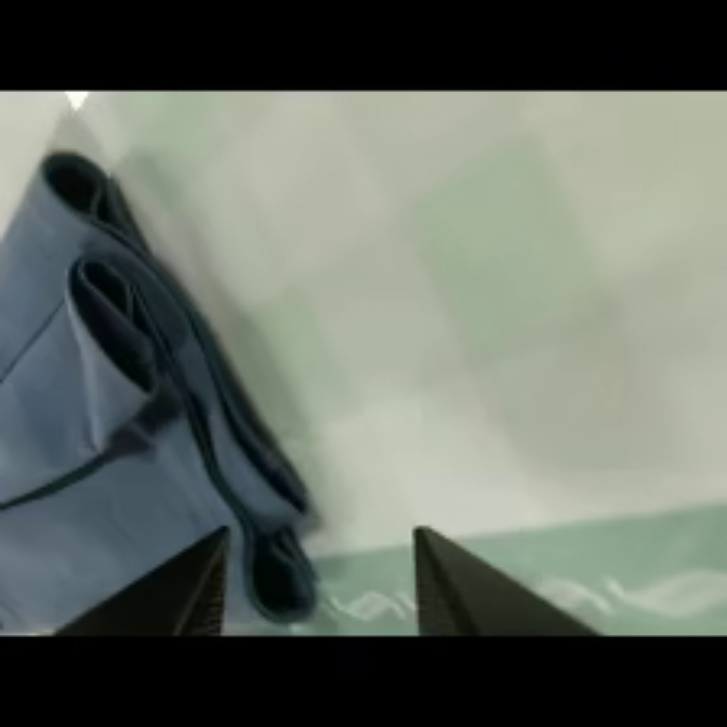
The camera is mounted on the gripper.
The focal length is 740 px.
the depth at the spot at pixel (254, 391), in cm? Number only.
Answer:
26.0
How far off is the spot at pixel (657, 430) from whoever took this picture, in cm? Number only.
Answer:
16.6
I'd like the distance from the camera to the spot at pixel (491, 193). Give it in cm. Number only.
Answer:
16.9
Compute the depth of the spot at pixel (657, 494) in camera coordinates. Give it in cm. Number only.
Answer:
17.2
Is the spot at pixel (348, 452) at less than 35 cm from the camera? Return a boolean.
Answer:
true
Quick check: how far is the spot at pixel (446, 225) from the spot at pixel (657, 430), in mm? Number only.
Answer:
68
